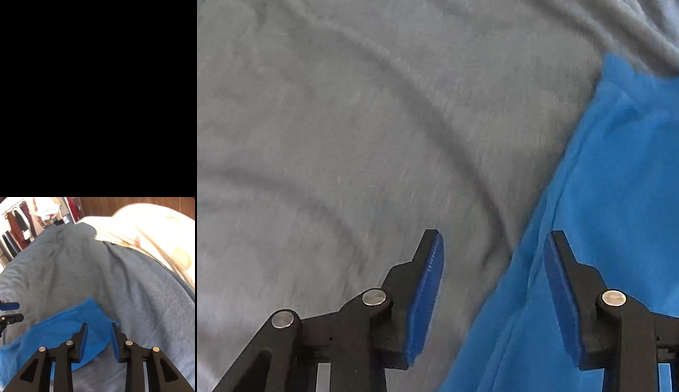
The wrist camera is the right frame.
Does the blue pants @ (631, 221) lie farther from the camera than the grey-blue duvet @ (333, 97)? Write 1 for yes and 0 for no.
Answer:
0
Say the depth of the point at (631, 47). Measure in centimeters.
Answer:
20.2 cm.
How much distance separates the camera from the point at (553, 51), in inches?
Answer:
8.6 in.
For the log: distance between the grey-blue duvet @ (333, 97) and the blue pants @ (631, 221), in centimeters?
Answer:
22.9 cm.
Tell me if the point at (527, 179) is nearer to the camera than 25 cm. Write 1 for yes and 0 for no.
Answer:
1
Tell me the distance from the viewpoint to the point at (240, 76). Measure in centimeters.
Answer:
25.7 cm.
